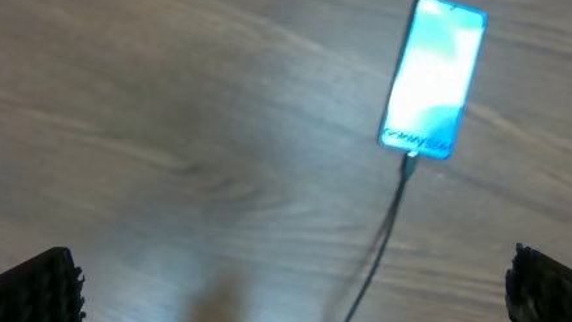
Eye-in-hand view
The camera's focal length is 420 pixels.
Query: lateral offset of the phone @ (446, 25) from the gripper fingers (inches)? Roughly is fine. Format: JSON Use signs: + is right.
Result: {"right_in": 7}
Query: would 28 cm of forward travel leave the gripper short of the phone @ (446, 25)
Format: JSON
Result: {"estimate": true}
